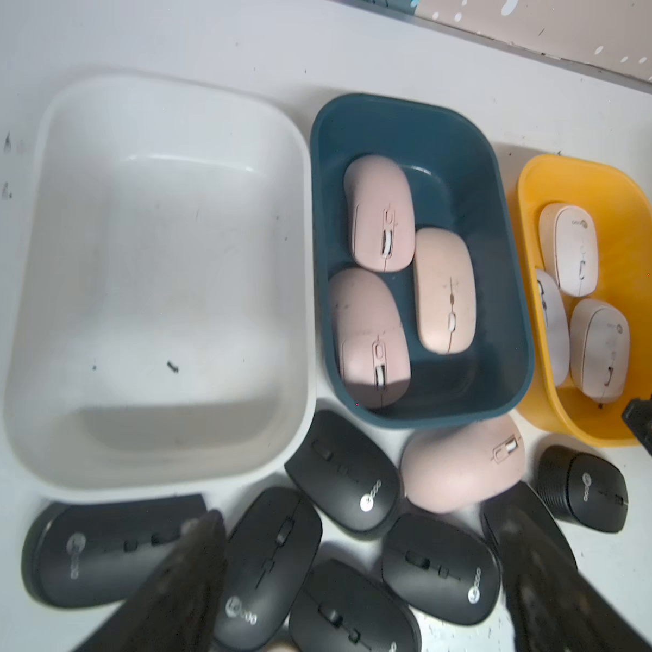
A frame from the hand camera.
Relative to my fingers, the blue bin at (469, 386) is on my right.
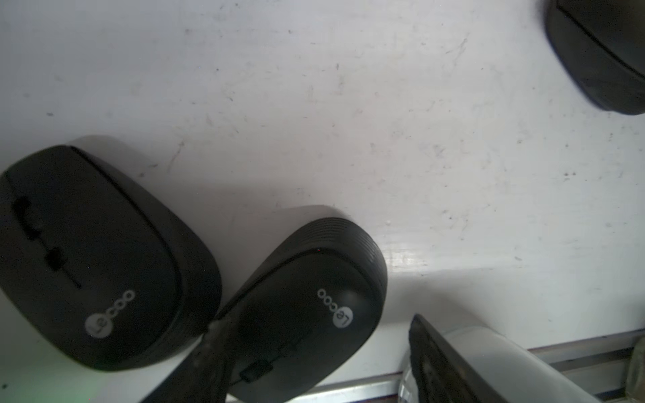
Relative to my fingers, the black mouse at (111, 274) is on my left.
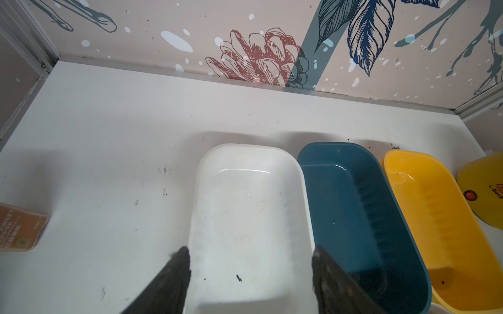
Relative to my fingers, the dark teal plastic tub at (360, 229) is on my right.
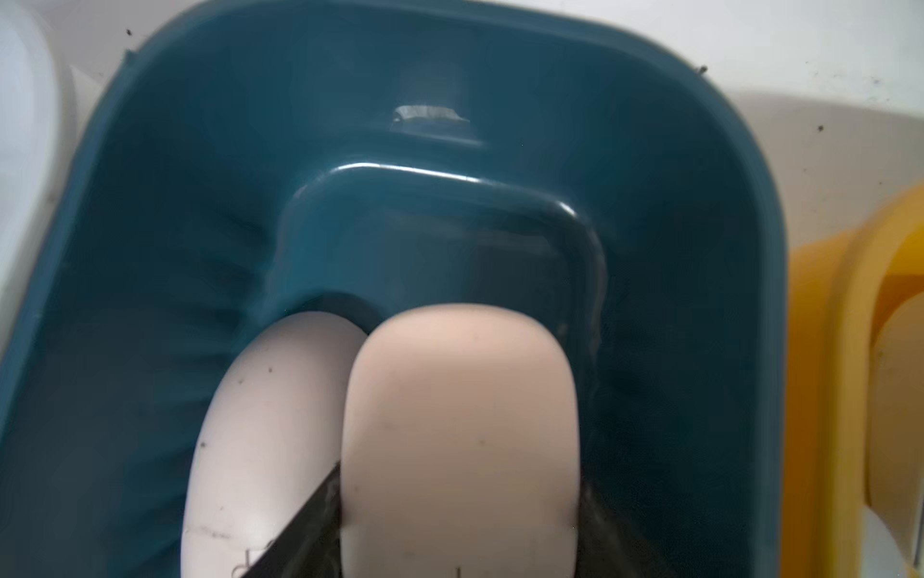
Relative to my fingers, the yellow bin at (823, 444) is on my right.
